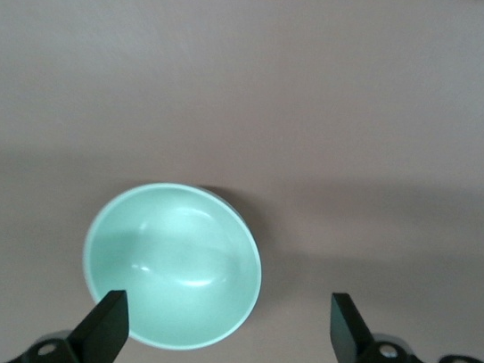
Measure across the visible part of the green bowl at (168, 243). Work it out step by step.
Physical size ≈ 13.8 cm
Opposite edges: (110, 200), (237, 328)
Size in pixels = √((237 − 110)² + (328 − 200)²) = 180 px
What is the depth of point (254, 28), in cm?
27.2
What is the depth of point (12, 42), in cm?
28.8
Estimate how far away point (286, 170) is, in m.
0.292
